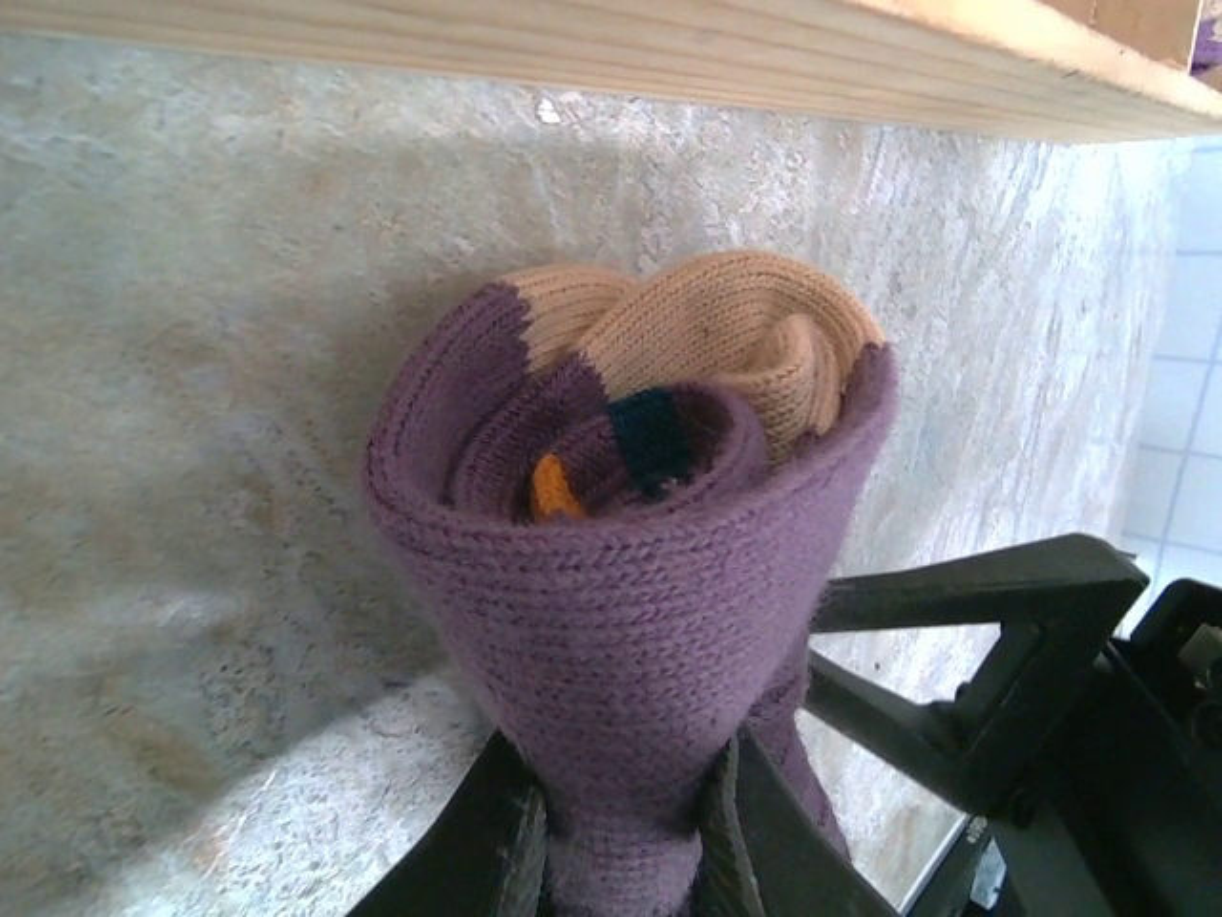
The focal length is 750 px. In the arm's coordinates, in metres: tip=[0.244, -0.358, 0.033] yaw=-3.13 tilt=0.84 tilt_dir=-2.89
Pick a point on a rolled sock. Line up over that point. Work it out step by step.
Rolled sock: at (631, 554)
Where the gripper would land: (490, 647)
Offset right in the image ~ -0.020 m (measured parallel to the ground, though from here the point appears right of the landing spot)
Offset up in the image ~ 0.036 m
Image right, in the arm's axes = (cos(yaw), sin(yaw)) = (cos(-3.13), sin(-3.13)) = (-1.000, -0.012)
Image up, in the arm's axes = (-sin(yaw), cos(yaw)) = (0.012, -1.000)
Move = offset right * image right + offset up * image up = -0.020 * (-1.000, -0.012) + 0.036 * (0.012, -1.000) = (0.020, -0.036) m
New position = tip + move = (0.244, -0.358) + (0.020, -0.036) = (0.264, -0.394) m
Length of the move = sqrt(0.020**2 + (-0.036)**2) = 0.041 m
Lined up to begin with (within 0.02 m)? 0.041 >= 0.02, so no
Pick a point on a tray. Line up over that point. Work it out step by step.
Tray: at (573, 48)
Where the gripper would land: (490, 647)
Offset right in the image ~ -0.001 m
Offset up in the image ~ 0.077 m
Image right, in the arm's axes = (cos(yaw), sin(yaw)) = (cos(-3.13), sin(-3.13)) = (-1.000, -0.012)
Image up, in the arm's axes = (-sin(yaw), cos(yaw)) = (0.012, -1.000)
Move = offset right * image right + offset up * image up = -0.001 * (-1.000, -0.012) + 0.077 * (0.012, -1.000) = (0.002, -0.077) m
New position = tip + move = (0.244, -0.358) + (0.002, -0.077) = (0.246, -0.435) m
Length of the move = sqrt(0.002**2 + (-0.077)**2) = 0.077 m
Lined up to begin with (within 0.02 m)? 0.077 >= 0.02, so no
